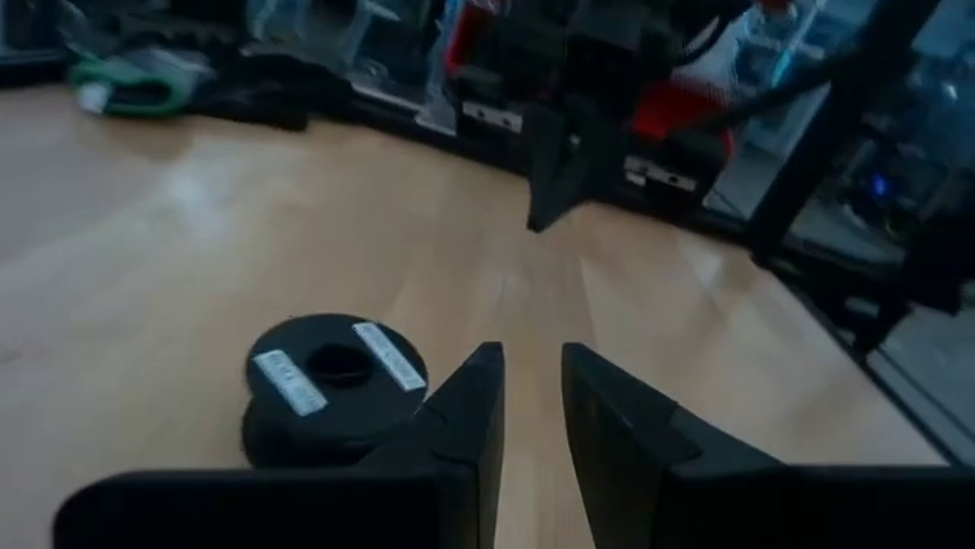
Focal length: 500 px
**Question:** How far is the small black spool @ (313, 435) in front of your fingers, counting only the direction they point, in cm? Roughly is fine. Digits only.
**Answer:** 3

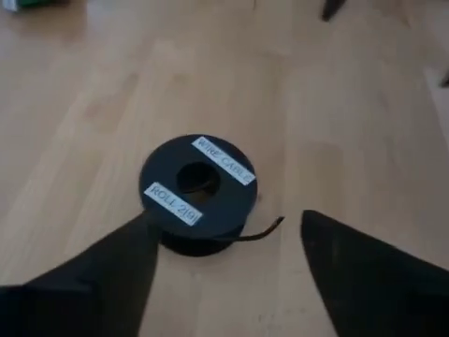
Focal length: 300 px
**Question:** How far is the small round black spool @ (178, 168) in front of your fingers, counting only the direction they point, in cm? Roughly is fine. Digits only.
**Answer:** 7

